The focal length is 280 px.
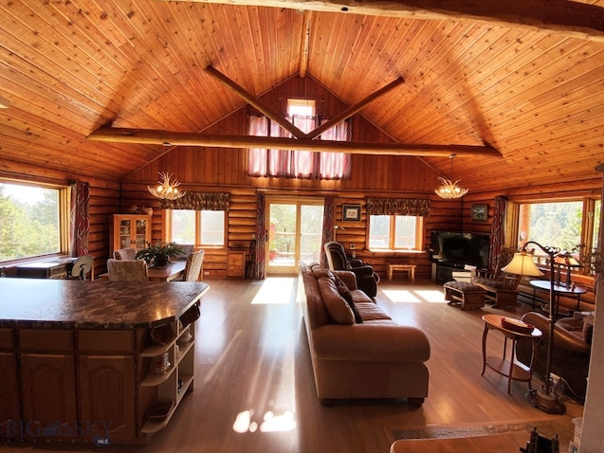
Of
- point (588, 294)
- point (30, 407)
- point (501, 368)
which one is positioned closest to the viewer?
point (30, 407)

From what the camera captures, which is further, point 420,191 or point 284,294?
point 420,191

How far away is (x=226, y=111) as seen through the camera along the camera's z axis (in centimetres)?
673

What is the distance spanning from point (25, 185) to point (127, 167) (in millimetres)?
2076

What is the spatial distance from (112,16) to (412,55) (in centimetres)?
393

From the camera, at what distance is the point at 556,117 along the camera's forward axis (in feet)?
12.4

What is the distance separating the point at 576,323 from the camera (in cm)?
321

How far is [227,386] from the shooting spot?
2.70 metres

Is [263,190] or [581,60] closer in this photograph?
[581,60]

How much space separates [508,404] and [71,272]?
19.4 ft

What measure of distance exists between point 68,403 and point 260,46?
535 cm

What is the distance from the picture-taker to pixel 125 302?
2.13m

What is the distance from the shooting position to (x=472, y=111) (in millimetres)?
4588

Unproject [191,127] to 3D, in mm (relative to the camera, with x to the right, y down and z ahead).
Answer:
(-2503, -2237, 6398)

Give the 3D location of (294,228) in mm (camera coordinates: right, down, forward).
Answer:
(-202, 61, 7563)

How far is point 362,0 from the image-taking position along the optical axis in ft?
6.67

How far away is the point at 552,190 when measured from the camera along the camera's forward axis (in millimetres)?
5234

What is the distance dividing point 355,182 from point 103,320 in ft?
21.3

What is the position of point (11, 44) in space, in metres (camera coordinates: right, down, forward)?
(-2.70, -1.70, 2.64)

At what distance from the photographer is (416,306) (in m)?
5.26

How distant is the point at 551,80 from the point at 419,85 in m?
1.91

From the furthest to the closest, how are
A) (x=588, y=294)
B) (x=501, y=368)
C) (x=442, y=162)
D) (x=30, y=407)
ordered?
(x=442, y=162), (x=588, y=294), (x=501, y=368), (x=30, y=407)

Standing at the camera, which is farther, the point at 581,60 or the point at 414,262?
the point at 414,262
